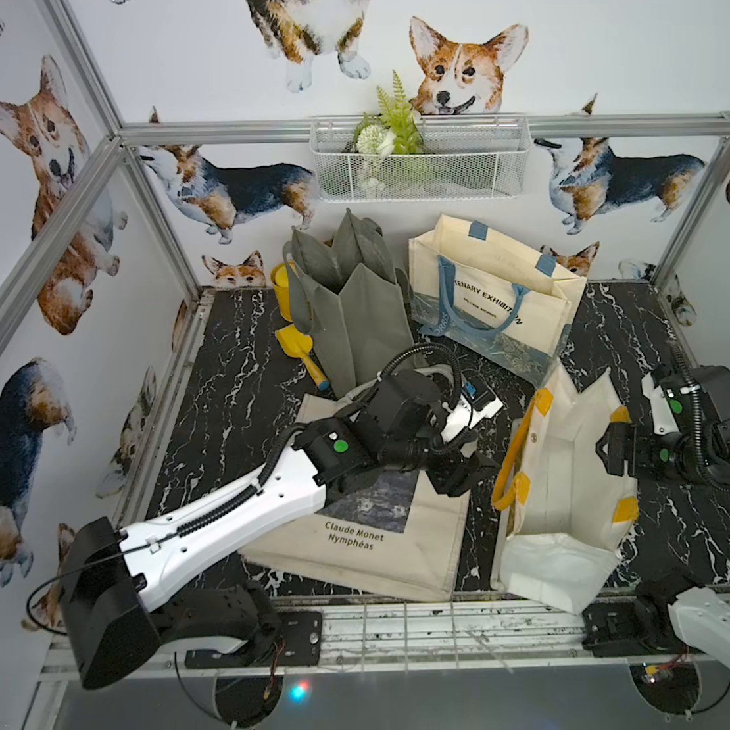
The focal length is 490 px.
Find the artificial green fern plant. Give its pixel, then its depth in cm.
(394, 130), 83.4 cm
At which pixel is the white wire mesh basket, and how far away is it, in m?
(461, 156), 0.860 m
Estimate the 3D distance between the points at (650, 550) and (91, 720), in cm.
89.6
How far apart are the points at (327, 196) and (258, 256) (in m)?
0.36
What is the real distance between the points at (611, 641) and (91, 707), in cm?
77.0
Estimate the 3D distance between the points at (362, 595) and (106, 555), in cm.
48.9
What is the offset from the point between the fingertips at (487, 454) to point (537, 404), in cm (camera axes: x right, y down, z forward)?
8.8, -6.0, 6.5
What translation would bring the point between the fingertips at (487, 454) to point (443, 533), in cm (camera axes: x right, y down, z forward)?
-5.3, 16.8, 13.3
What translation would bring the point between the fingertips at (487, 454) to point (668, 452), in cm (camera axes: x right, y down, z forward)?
18.8, -3.6, -13.3
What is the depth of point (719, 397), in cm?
48.9
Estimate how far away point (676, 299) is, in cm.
122.6
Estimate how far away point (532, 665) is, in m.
0.73
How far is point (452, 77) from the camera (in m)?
0.90
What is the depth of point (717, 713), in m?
0.70
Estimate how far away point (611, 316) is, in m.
1.18
